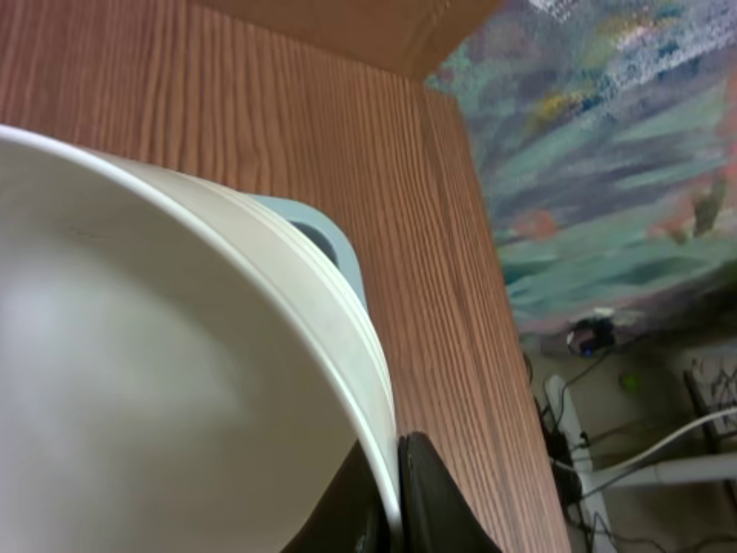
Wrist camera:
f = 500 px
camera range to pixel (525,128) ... 517 mm
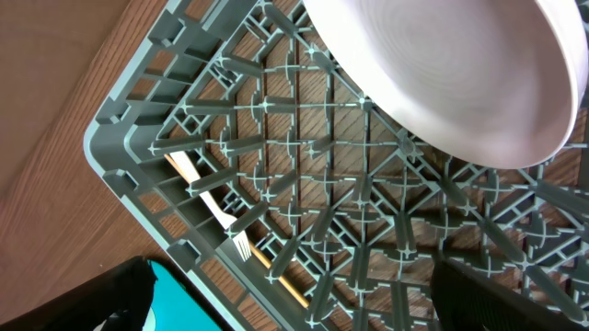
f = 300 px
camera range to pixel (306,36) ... 301 mm
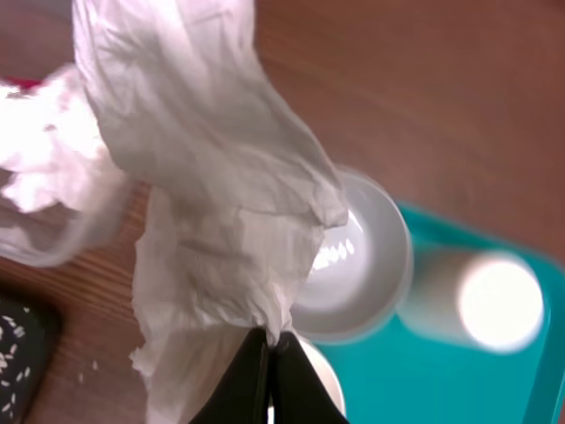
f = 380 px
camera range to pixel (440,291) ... 255 mm
